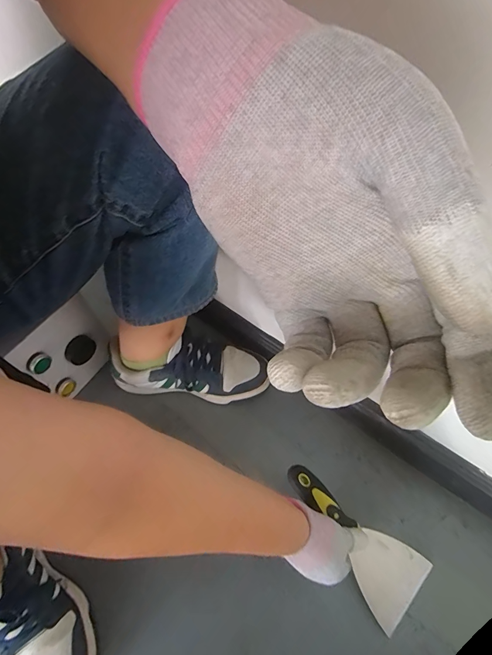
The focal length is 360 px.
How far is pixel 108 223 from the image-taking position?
0.276 meters

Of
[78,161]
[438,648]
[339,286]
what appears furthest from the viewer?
[438,648]

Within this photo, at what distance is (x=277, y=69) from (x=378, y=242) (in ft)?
0.191

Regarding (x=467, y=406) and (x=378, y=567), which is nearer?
(x=467, y=406)

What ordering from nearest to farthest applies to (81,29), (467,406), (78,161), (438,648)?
(467,406) < (81,29) < (78,161) < (438,648)

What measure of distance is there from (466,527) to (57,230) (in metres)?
0.582

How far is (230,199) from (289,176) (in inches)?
0.87

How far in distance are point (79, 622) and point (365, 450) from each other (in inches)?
16.35

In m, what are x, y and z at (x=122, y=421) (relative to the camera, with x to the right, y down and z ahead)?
(-0.090, 0.069, 0.263)

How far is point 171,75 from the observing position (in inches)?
4.73

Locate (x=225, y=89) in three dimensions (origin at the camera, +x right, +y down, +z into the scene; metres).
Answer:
(-0.006, -0.070, 0.105)

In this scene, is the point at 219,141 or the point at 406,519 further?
the point at 406,519

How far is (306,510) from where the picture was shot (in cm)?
37.5

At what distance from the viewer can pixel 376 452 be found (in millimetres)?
529

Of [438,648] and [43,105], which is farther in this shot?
[438,648]

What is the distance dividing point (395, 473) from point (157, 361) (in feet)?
1.228

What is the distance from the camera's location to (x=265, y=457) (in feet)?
1.773

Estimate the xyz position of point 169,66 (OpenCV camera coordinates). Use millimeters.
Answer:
(-26, -88, 121)

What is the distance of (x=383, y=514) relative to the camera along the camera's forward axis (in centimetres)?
47.5

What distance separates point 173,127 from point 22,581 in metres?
0.476

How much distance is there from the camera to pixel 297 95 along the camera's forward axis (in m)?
0.093

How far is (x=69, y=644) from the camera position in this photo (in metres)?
0.394

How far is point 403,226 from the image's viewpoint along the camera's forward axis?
0.097 metres
